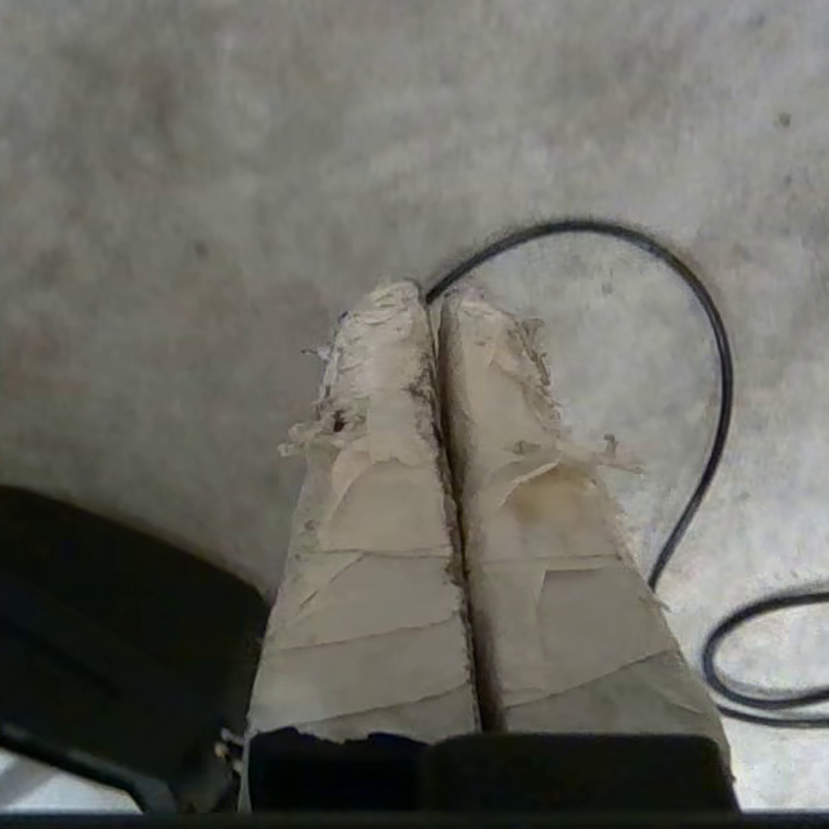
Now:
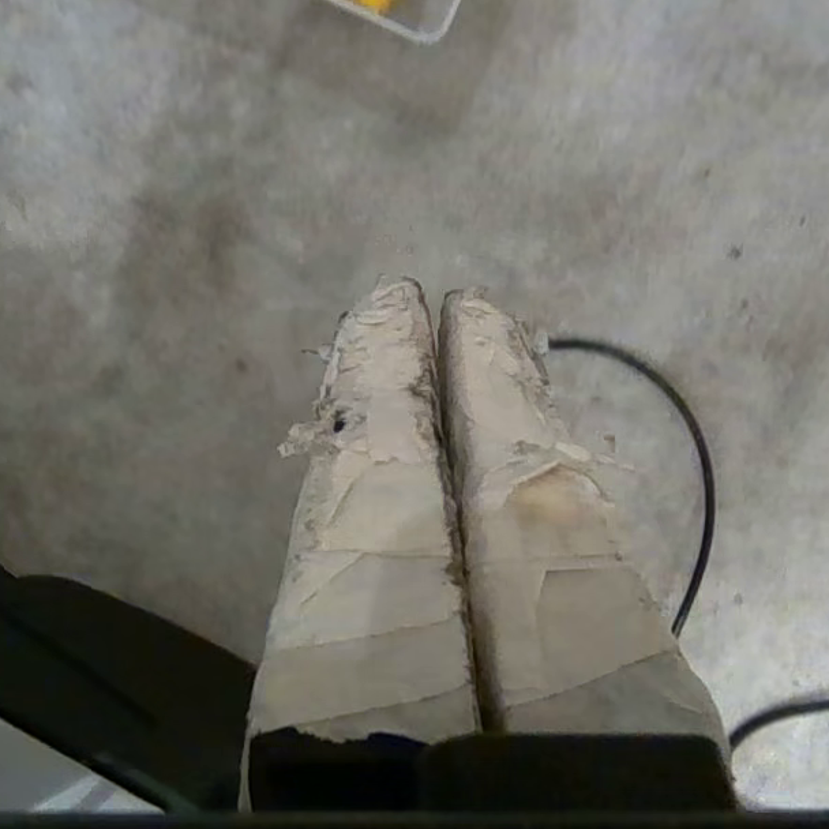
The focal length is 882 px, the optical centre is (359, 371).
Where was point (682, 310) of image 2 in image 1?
[715, 186]
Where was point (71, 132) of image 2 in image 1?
out of view
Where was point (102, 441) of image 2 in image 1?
[47, 333]
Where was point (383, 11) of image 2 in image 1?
out of view
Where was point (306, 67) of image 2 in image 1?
out of view
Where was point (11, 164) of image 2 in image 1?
out of view
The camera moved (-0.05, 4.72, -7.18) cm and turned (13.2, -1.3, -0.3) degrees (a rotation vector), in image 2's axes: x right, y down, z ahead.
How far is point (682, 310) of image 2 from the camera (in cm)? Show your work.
In image 1: (715, 186)
Lens distortion: small
Corrected for the turn = (715, 186) rotated by (-13.2, 1.3, 0.3) degrees = (731, 393)
Shift in y = 393 - 310 = 83 px
Pixels from centre = 393 - 371 = 22 px
Depth = (focal length * move down - pixels from centre * move ahead) / shift = (882 * 4.72 - 22 * (-7.18)) / 83 = (4163.04 - (-157.96)) / 83 = 4321 / 83 = 52.1 cm
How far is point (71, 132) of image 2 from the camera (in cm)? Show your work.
In image 1: out of view, so can't triangulate
Depth by eye ≈ 52.3 cm
